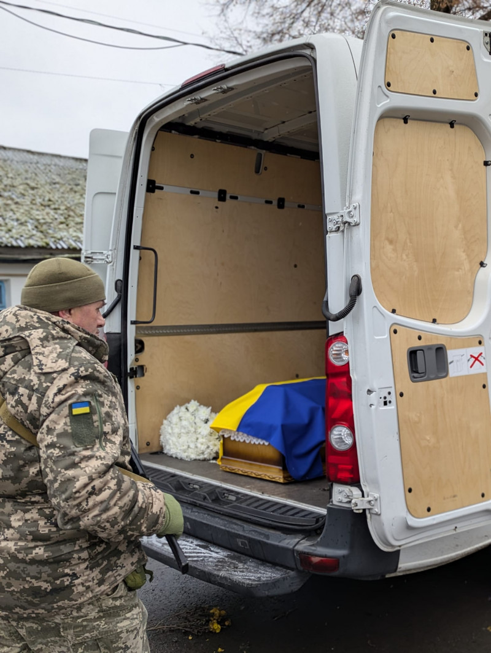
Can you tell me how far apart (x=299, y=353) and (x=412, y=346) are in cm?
262

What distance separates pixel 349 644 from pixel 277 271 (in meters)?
2.76

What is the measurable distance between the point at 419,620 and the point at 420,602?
0.71 ft

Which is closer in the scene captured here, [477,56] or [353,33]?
[477,56]

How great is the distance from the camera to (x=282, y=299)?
17.0 feet

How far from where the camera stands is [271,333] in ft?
16.6

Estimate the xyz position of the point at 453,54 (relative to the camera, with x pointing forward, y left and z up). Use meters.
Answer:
(2.80, -0.88, 1.15)

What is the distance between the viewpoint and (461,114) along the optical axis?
2.83 meters

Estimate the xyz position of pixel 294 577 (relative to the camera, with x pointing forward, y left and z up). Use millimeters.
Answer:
(2689, -198, -1018)

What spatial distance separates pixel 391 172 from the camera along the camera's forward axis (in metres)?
2.65

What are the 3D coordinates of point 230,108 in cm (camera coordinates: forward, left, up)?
(409, 9, 135)

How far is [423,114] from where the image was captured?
8.96 ft

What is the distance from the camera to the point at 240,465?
12.7ft

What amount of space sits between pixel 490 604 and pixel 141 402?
2.33 metres

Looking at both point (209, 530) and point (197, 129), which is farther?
point (197, 129)

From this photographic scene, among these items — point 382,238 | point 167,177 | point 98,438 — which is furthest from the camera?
point 167,177

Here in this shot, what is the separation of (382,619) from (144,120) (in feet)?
10.1

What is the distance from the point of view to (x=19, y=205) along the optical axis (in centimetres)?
1750

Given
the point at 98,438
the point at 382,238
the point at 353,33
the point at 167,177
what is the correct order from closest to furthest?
the point at 98,438
the point at 382,238
the point at 167,177
the point at 353,33

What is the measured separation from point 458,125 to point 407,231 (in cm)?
60

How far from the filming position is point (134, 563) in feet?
6.84

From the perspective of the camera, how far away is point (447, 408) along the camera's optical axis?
271 cm

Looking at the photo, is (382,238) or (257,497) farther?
(257,497)
